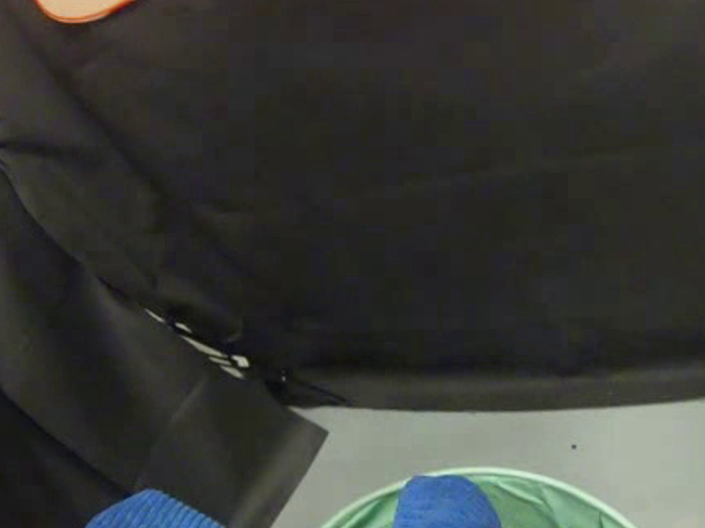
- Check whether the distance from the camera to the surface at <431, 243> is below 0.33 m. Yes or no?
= no
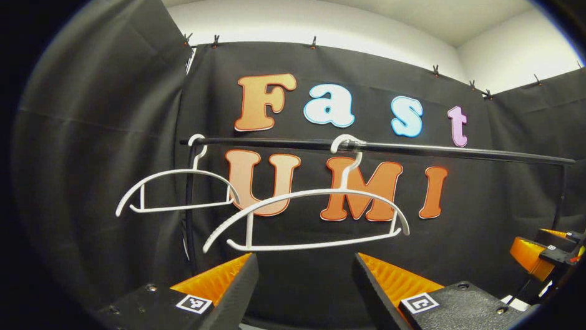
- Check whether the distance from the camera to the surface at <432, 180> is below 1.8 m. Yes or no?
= yes
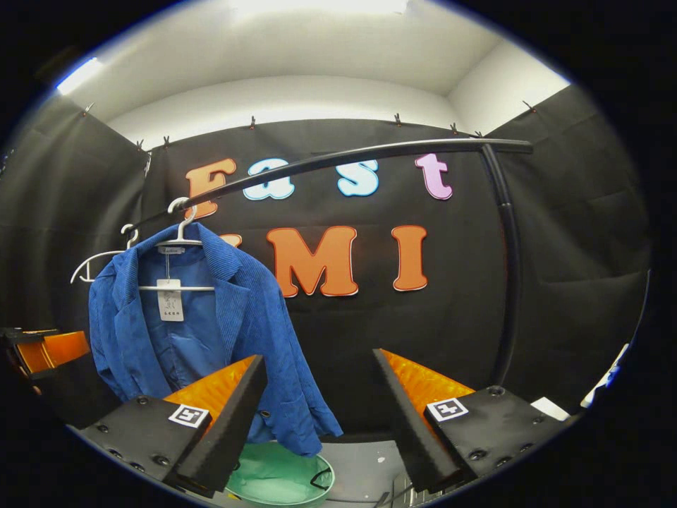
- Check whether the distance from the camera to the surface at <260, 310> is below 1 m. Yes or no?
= yes
